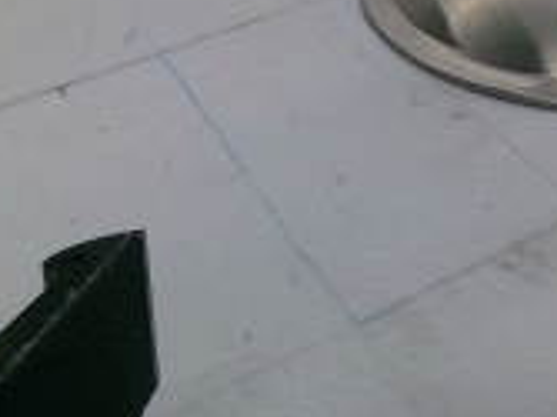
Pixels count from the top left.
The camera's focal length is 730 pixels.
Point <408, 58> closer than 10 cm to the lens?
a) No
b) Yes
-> a) No
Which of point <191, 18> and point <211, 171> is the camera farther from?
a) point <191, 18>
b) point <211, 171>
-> a) point <191, 18>
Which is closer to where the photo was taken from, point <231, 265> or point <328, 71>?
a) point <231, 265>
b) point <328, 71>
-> a) point <231, 265>
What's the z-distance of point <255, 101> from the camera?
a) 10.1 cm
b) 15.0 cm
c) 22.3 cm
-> c) 22.3 cm
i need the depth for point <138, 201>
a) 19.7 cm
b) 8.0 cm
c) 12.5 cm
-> a) 19.7 cm
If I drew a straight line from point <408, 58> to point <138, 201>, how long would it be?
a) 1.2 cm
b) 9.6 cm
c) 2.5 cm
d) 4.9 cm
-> b) 9.6 cm
